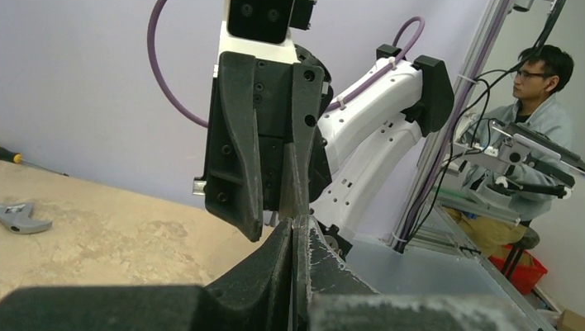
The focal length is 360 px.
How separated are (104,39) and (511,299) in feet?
3.336

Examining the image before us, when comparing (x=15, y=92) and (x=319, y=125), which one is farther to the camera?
(x=15, y=92)

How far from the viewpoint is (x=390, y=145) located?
48.1 cm

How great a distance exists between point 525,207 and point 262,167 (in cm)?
157.2

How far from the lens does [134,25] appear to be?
27.02 inches

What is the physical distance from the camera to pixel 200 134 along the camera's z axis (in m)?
0.757

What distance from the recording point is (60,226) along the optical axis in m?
0.580

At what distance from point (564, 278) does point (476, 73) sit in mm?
2339

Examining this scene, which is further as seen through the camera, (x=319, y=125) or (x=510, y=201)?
(x=510, y=201)

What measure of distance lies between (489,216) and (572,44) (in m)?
1.780

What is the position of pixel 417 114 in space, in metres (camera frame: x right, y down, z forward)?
(0.170, -0.069, 0.469)

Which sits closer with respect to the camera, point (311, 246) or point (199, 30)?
point (311, 246)

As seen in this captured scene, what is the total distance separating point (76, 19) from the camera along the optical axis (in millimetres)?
683

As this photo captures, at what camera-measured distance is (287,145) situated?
8.24 inches

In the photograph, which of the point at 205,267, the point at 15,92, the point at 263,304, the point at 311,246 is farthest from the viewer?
the point at 15,92

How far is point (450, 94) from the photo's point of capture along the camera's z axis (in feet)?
1.551

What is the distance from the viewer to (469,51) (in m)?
0.699

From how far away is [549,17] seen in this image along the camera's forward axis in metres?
0.579

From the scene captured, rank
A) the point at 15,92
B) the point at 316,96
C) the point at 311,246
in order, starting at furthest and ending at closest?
the point at 15,92 → the point at 316,96 → the point at 311,246

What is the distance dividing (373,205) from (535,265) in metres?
2.265

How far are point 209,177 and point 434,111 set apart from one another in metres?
0.351

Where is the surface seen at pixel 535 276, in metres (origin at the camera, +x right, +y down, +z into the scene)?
(1.700, 0.777, 2.357)

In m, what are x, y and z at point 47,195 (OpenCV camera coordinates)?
(-0.428, 0.052, 0.649)
